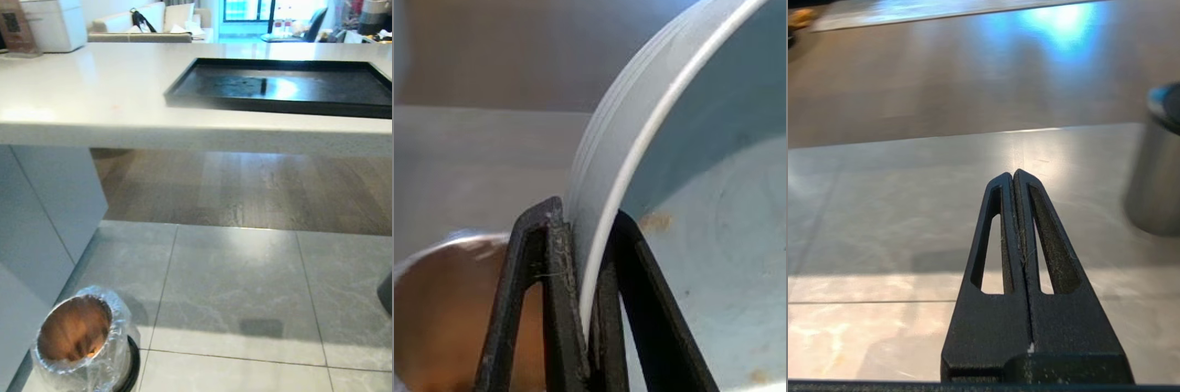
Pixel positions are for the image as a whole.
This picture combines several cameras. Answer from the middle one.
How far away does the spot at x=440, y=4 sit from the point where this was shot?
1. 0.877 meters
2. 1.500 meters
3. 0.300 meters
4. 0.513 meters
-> 2
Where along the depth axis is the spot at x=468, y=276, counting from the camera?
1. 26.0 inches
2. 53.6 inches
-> 1
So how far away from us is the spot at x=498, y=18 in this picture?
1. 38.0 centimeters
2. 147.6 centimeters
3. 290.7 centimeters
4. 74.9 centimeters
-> 2
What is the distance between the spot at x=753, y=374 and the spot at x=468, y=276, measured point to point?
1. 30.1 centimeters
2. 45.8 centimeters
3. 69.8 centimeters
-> 2
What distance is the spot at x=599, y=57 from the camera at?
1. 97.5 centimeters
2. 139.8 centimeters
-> 2
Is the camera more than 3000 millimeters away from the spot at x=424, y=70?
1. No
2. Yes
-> 1
